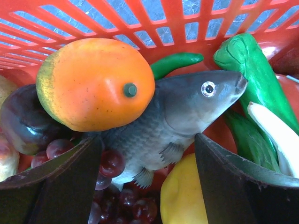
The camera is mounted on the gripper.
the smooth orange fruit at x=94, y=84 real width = 0.070m
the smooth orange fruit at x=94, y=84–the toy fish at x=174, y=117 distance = 0.058m
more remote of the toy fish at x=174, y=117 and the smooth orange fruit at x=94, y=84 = the toy fish
